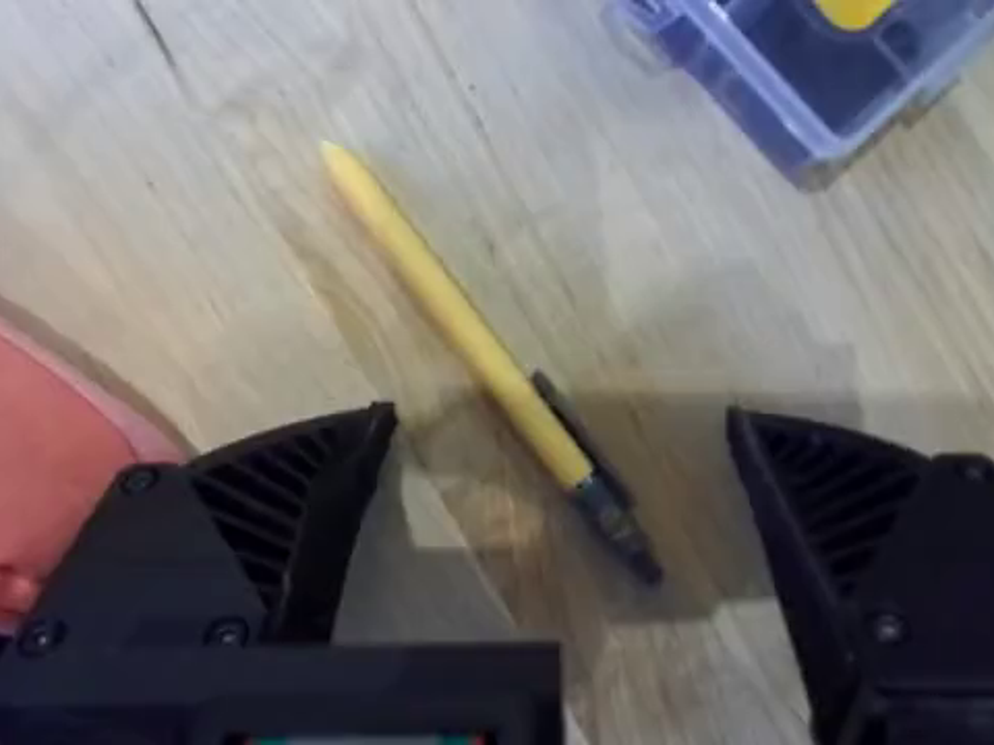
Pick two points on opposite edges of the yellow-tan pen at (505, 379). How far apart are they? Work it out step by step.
Physical span ≈ 14.8 cm
Opposite edges: (322, 146), (659, 576)
Span in pixels = sqrt((659 - 322)^2 + (576 - 146)^2) = 546 px
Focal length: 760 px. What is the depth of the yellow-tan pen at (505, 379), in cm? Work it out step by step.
Depth = focal length * physical span / span in pixels = 760 * 14.8 / 546 = 20.6 cm
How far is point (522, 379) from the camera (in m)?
0.203
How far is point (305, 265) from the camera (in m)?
0.208
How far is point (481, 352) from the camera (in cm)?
20.2
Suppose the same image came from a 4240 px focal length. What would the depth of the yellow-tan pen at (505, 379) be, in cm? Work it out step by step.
Depth = focal length * physical span / span in pixels = 4240 * 14.8 / 546 = 114.9 cm
